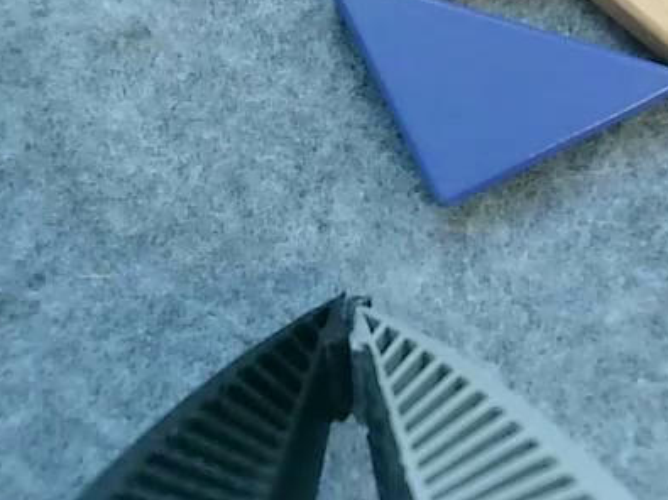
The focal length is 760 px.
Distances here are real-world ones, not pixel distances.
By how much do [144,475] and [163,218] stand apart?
0.06 m

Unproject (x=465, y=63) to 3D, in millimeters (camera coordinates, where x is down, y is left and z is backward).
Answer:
(-31, -22, -124)

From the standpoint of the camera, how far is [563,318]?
12.9 cm

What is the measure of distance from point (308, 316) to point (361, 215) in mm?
23

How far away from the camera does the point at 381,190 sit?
0.14 metres

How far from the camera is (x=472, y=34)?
0.12 m

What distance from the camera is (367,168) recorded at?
136 mm

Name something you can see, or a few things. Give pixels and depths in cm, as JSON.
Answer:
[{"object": "dark blue triangle", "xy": [487, 88], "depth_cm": 12.3}]

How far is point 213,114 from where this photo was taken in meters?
0.14

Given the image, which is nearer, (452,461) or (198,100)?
(452,461)

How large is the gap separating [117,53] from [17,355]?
5.9 cm

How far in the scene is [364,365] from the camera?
0.12 metres

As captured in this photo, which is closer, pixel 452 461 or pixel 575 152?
pixel 452 461

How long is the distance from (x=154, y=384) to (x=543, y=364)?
6.9 cm

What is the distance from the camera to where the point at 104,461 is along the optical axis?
144mm

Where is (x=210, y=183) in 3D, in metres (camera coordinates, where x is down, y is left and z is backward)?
(-0.012, 0.023, -0.142)

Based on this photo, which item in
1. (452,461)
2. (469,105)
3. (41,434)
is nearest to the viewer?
(452,461)

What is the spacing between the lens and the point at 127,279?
144 mm
